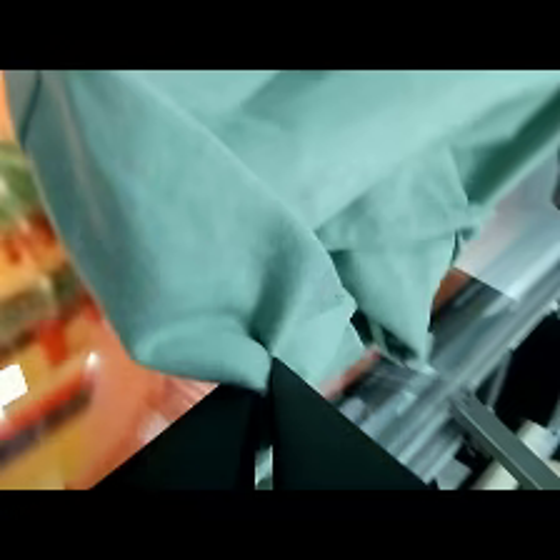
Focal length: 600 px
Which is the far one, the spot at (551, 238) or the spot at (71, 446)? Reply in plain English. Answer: Measured from the camera, the farther of the spot at (551, 238) and the spot at (71, 446) is the spot at (551, 238).
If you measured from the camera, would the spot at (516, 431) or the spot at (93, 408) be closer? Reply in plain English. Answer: Of the spot at (516, 431) and the spot at (93, 408), the one in front from the camera's view is the spot at (93, 408).
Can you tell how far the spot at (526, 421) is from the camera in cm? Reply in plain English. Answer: Relative to the camera, the spot at (526, 421) sits at a depth of 76.0 centimetres.
